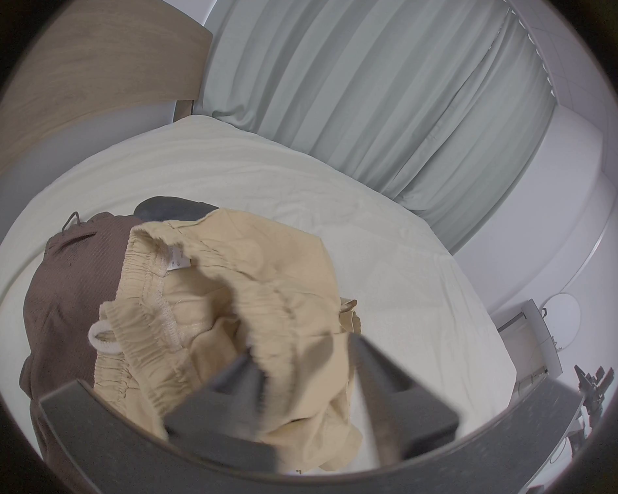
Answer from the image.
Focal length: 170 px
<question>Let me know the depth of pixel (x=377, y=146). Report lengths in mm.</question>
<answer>Close to 969 millimetres.</answer>
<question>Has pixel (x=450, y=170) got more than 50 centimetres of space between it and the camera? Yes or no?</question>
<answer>Yes</answer>
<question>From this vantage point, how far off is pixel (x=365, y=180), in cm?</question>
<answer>116.8 centimetres from the camera.</answer>
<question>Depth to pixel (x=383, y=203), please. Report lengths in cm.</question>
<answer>Roughly 97.4 centimetres.</answer>
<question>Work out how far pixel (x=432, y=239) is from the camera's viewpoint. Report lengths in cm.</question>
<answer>Close to 101.3 centimetres.</answer>
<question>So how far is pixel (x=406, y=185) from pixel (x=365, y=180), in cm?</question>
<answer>I get 32.4 centimetres.</answer>
